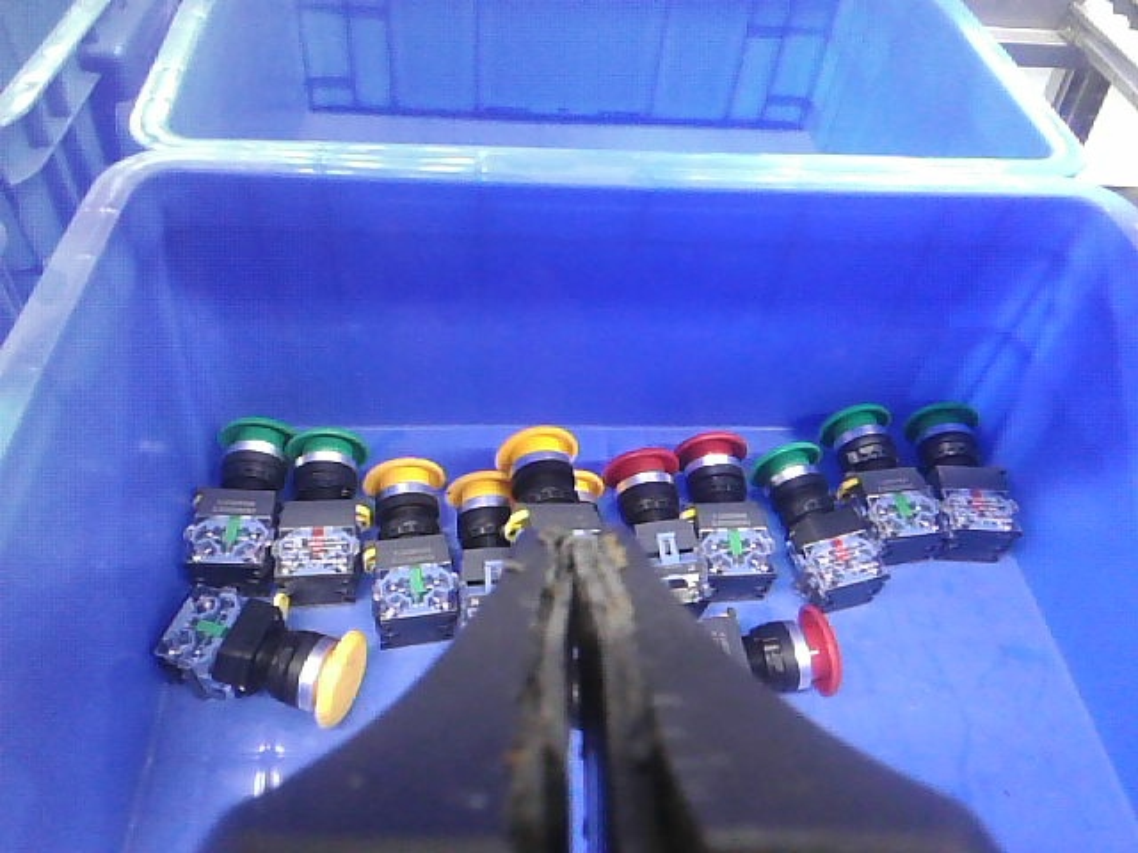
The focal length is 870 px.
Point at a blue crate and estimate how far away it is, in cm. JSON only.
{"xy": [749, 84], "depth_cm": 68.1}
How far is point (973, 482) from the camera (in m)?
0.434
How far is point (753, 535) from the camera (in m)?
0.407
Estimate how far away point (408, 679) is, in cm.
37.3
